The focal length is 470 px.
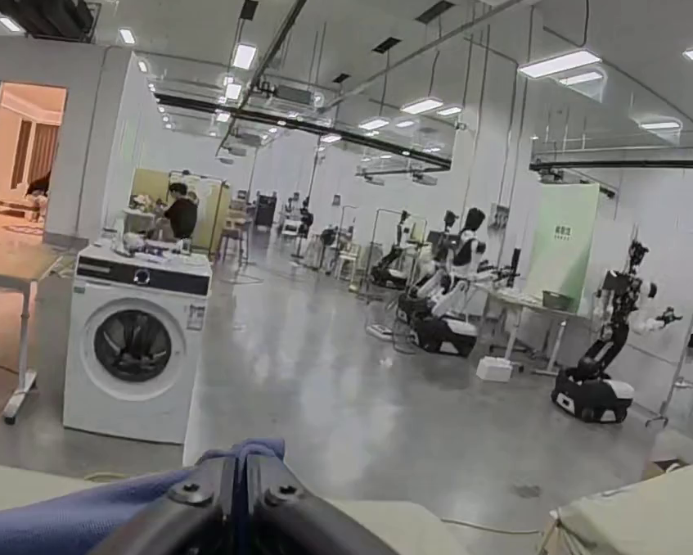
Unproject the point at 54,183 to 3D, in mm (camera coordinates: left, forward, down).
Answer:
(4229, 5772, -1382)

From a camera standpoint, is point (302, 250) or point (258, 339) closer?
point (258, 339)

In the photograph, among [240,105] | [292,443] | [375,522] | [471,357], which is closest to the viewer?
[375,522]

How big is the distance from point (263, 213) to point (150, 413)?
615.8cm

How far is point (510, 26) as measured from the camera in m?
6.824

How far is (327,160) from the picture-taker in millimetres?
8005

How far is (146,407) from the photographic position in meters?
1.911

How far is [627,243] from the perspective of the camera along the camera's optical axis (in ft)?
14.981

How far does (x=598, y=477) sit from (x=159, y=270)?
2868 mm

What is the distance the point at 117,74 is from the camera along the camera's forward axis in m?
5.781

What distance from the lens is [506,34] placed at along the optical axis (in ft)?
22.434

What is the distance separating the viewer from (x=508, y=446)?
2884 mm

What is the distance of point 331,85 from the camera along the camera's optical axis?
8350mm

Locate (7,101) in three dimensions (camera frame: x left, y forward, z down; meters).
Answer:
(5.170, 5.547, -2.778)

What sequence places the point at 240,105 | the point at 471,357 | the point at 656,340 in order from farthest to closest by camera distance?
1. the point at 240,105
2. the point at 471,357
3. the point at 656,340

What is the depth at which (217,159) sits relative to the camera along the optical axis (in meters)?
7.719

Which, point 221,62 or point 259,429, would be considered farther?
point 221,62

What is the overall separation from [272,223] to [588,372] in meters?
5.627

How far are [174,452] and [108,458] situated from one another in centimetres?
31.7

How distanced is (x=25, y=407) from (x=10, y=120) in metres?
6.104

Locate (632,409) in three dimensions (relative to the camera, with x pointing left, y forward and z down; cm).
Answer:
(-293.9, 409.4, 131.2)

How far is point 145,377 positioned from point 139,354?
112 millimetres

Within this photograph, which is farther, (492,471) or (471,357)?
(471,357)
